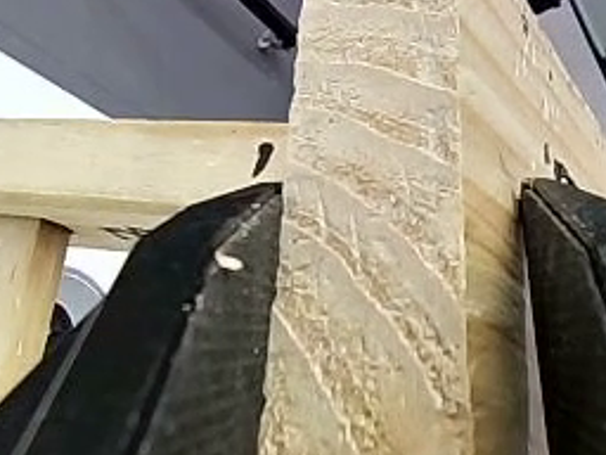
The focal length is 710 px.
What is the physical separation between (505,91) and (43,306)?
11.3cm

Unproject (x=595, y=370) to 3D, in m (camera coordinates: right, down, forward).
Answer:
(0.028, 0.014, 0.067)

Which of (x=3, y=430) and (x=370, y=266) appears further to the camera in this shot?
(x=370, y=266)

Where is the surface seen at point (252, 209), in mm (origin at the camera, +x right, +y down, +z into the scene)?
(-6, -2, 91)

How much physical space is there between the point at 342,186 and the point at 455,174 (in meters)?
0.02

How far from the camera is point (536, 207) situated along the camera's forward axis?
0.09m

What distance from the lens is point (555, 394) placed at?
8.0cm

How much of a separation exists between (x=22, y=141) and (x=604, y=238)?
126mm

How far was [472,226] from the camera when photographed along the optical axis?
0.286 feet

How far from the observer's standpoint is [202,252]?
3.19 inches

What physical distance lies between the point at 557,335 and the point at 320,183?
1.44 inches

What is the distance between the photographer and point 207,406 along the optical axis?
2.92 inches

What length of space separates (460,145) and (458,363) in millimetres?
28

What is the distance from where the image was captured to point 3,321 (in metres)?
0.17

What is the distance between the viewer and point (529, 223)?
0.315 feet

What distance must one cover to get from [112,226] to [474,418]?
101mm

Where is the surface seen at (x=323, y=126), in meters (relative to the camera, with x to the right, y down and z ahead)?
(0.003, -0.014, 0.102)

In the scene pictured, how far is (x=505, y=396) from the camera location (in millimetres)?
84

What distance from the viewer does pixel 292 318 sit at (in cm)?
9.2
